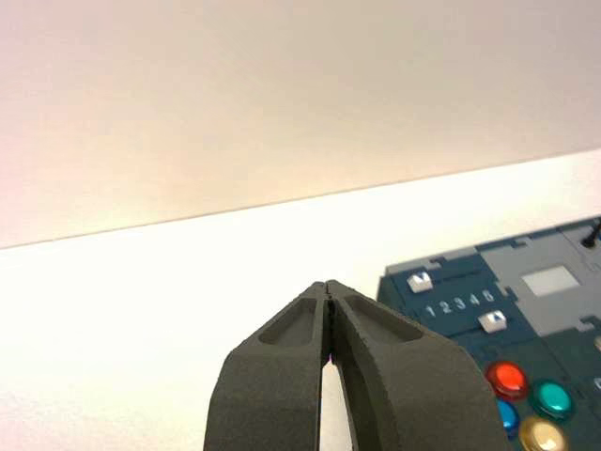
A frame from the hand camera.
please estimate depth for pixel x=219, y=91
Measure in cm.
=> roughly 47 cm
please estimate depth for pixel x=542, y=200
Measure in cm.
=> roughly 59 cm
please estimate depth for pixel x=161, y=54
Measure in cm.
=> roughly 43 cm
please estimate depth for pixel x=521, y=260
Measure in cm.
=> roughly 41 cm
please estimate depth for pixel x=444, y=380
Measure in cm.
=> roughly 7 cm
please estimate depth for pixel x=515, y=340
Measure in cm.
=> roughly 35 cm
